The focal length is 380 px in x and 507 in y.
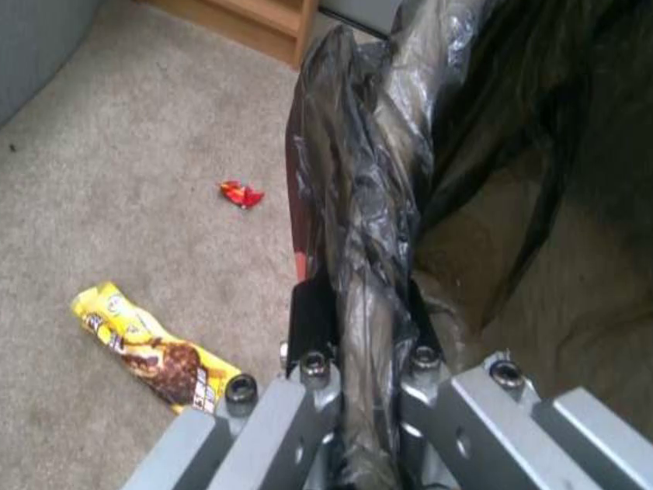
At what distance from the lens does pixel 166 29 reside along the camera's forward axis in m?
0.85

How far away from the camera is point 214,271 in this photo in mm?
543

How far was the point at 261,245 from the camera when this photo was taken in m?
0.60

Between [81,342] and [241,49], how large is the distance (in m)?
0.65

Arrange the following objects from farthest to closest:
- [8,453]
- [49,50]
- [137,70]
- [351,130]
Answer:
1. [137,70]
2. [49,50]
3. [8,453]
4. [351,130]

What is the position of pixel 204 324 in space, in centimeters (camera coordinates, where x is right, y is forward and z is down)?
(-15.8, 49.2, 7.8)

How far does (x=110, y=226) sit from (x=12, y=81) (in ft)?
0.76

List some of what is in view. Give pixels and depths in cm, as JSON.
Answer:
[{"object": "yellow wrapper", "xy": [154, 349], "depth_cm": 43.7}]

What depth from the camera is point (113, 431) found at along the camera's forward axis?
39.1cm

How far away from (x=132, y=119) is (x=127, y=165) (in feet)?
0.31

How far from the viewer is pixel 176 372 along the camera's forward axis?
1.419ft

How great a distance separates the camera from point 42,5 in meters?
0.59

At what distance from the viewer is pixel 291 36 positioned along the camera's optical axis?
93.5 cm

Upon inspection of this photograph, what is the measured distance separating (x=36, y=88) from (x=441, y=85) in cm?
71.0

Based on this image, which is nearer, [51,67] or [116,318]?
[116,318]

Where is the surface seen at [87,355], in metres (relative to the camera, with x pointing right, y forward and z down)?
(-0.272, 0.425, 0.094)

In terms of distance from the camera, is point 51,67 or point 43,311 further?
point 51,67

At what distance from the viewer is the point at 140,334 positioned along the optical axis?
0.45 meters
